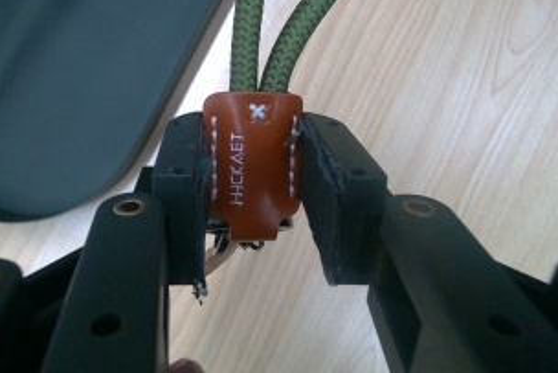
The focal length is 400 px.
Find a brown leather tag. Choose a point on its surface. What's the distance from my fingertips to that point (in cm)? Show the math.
Where the fingertips would meet: at (245, 135), depth ≈ 10.8 cm
Brown leather tag: at (250, 120), depth ≈ 9.1 cm
Ahead = object depth − fingertip depth = 9.1 − 10.8 = -1.7 cm
Right of the fingertips ≈ 0.1 cm
Down from the fingertips ≈ -0.3 cm
Total distance = √(ahead² + right² + down²) = √((-1.7)² + 0.1² + (-0.3)²) = 1.7 cm
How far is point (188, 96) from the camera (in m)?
0.25
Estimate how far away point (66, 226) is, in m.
0.25
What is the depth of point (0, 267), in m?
0.06
